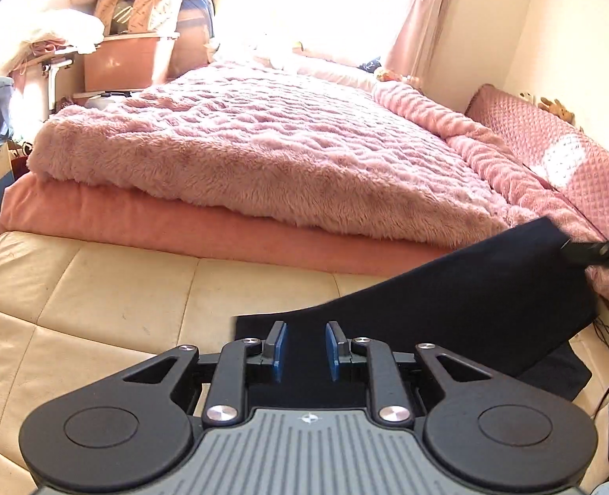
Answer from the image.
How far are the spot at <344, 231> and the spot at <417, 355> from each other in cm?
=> 39.7 centimetres
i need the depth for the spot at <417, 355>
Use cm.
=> 9.1 centimetres
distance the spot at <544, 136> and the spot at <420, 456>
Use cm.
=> 214.9 centimetres
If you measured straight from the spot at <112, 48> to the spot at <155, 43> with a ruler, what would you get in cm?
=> 28.4 centimetres
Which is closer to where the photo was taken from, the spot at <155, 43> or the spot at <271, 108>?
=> The spot at <271, 108>
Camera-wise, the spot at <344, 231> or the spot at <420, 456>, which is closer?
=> The spot at <420, 456>
